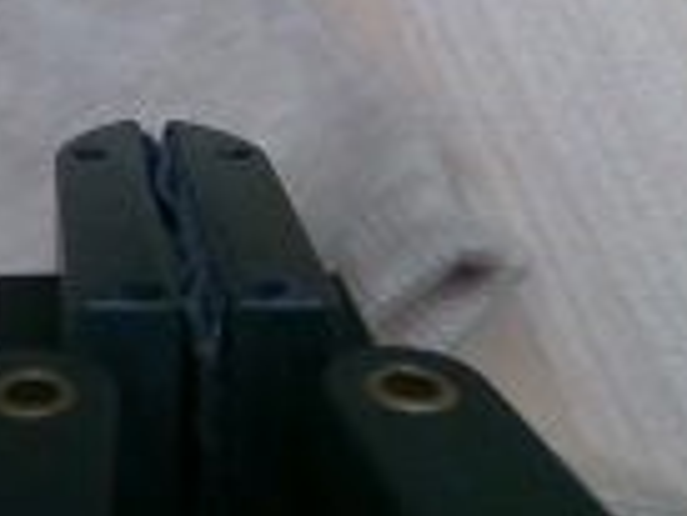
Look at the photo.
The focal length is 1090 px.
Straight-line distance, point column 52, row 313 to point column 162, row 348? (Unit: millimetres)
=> 11 mm
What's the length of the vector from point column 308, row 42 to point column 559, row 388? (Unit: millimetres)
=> 47 mm
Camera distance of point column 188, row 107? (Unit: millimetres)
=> 120 mm
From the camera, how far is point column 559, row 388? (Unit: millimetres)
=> 133 mm
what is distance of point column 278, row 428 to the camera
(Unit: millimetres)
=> 71 mm
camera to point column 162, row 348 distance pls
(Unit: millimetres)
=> 68 mm
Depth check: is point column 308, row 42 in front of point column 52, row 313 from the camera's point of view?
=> no
